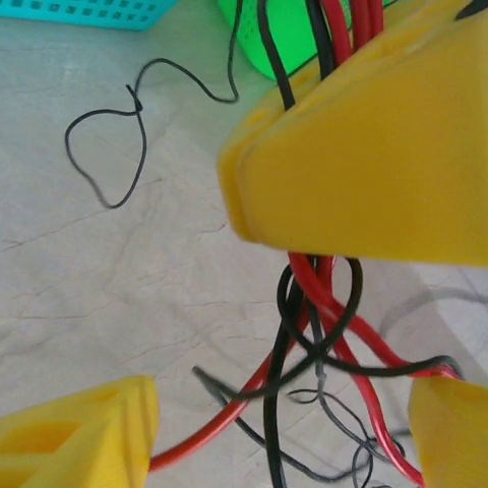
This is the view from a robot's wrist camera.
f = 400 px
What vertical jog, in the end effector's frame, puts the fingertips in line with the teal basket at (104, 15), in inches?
3.8 inches up

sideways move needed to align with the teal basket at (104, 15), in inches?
4.9 inches to the left

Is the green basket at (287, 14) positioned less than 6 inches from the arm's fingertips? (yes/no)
no

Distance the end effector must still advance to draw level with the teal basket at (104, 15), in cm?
approx. 25.3 centimetres

